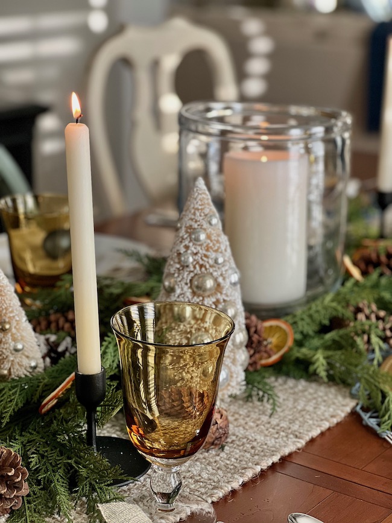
Tell me the distance from the viewpoint to the black candlestick holder seen at (106, 444). [mm] Digits only. 1062
I'd like the real length of the white bottle brush tree seen at (209, 279), please. [mm] Digits only. 223
Tell me the distance between the white dining chair seen at (151, 102) and the dried orange slice seen at (277, 339). [mm] Digits only. 1360
dist the white bottle brush tree seen at (209, 279) to the black candlestick holder seen at (106, 444)? [mm] Digits only. 200
